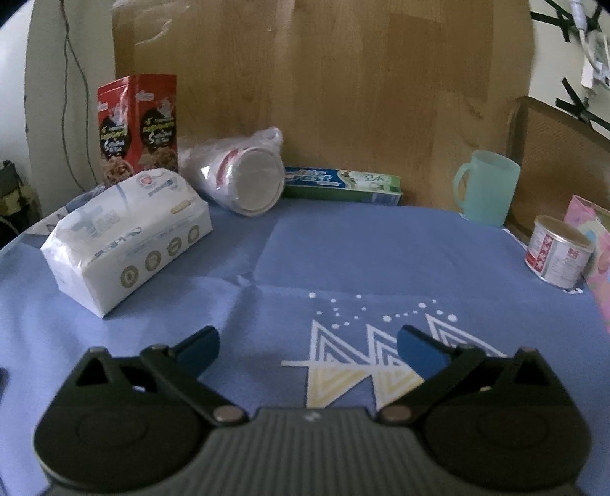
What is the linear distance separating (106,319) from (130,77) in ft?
0.888

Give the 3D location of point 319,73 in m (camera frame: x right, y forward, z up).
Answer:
(0.011, 0.368, 0.290)

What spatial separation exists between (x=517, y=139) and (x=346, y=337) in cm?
45.1

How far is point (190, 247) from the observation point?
0.844 feet

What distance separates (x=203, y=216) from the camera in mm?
260

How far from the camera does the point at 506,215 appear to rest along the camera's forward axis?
1.183 feet

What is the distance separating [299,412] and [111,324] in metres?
0.175

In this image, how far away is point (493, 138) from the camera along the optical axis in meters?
0.381

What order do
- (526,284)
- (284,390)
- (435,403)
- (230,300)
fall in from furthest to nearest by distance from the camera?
(526,284) > (230,300) > (284,390) > (435,403)

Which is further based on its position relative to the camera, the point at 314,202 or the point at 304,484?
the point at 314,202

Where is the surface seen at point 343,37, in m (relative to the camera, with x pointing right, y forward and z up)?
(0.048, 0.330, 0.341)

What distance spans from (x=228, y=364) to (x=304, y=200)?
28.0 centimetres

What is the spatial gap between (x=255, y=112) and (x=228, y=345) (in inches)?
15.28

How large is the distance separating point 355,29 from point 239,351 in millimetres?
450

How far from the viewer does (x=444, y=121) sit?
0.383 metres

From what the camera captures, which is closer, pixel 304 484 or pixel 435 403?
pixel 304 484

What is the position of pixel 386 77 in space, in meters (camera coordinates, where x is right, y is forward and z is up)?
(0.114, 0.359, 0.284)

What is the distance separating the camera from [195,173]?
331 mm

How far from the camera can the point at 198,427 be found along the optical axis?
51mm

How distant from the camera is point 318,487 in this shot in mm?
37

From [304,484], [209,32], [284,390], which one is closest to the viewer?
[304,484]

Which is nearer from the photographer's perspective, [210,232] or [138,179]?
[138,179]

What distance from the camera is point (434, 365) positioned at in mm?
103
